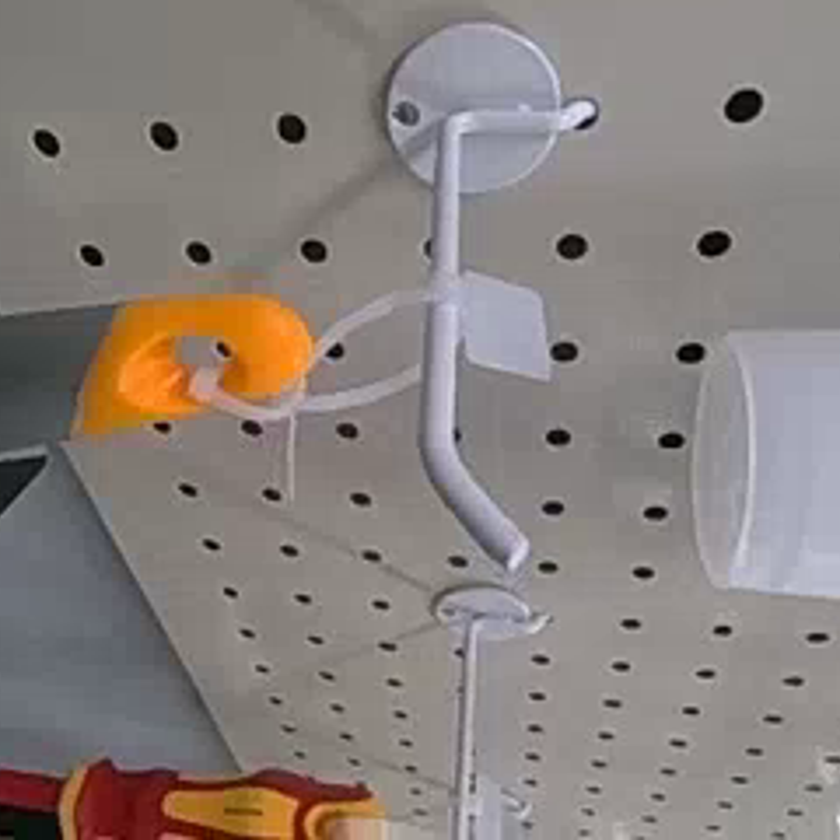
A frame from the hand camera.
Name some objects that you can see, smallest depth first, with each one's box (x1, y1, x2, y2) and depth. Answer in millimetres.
1. white metal hook: [420, 102, 598, 574], 82 mm
2. white metal hook: [434, 584, 550, 840], 263 mm

